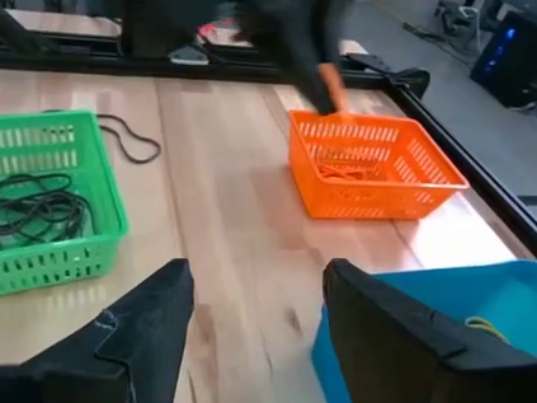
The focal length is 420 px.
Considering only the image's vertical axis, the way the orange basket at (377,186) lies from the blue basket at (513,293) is up.
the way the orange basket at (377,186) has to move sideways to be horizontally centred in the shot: left.
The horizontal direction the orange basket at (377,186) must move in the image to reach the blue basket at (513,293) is right.
